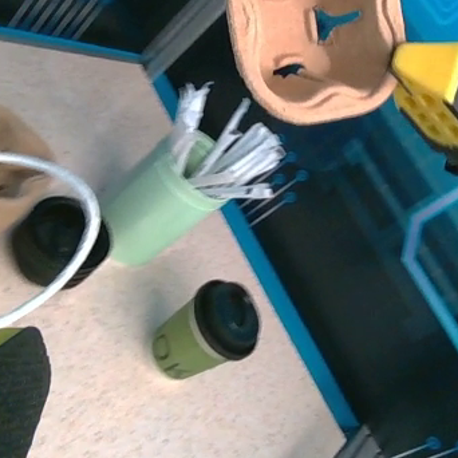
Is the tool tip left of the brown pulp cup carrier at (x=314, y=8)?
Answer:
yes
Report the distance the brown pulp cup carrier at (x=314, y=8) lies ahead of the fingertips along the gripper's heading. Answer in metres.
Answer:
Roughly 0.245 metres ahead of the tips.
